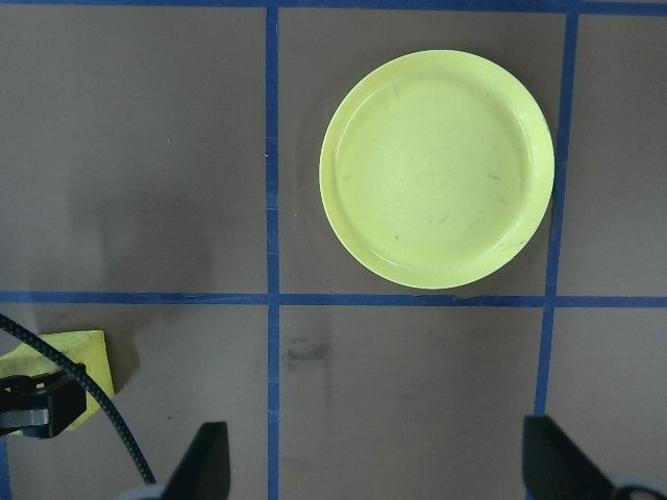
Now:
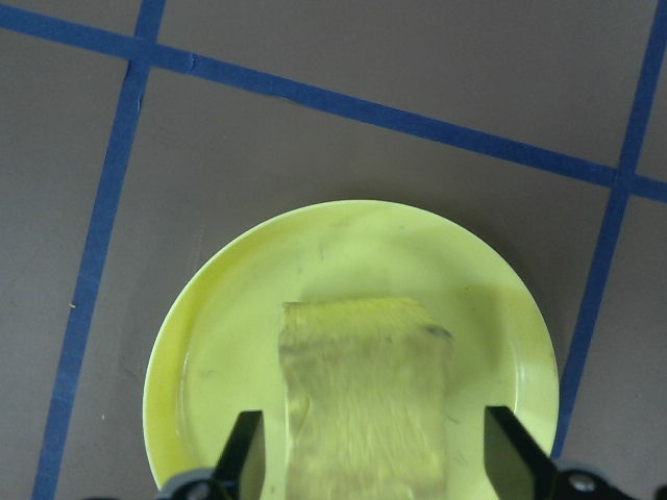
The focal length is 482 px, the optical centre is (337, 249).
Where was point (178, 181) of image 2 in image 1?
[308, 71]
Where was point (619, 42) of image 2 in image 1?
out of view
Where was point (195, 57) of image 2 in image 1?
out of view
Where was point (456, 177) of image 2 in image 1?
[468, 30]
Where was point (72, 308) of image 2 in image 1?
[266, 157]
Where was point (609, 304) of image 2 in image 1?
[579, 88]
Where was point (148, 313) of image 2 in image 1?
[307, 151]
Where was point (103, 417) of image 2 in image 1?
[295, 215]
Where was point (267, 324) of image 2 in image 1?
[374, 142]
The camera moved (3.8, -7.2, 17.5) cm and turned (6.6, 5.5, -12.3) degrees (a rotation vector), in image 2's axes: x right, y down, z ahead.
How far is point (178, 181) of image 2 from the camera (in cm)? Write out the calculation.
In image 1: (308, 71)
Lens distortion: small
Without the rotation = (308, 71) rotated by (-6.6, -5.5, 12.3) degrees = (295, 124)
Parallax in x = 295 - 178 = 117 px
Pixels from centre = 295 - 337 = -42 px
Depth = (focal length × move right - pixels from centre × move ahead) / parallax = (482 × 3.8 - (-42) × 17.5) / 117 = (1831.6 - (-735)) / 117 = 2566.6 / 117 = 21.9 cm
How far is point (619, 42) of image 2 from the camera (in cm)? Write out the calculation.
In image 1: out of view, so can't triangulate
Depth by eye ≈ 23.6 cm
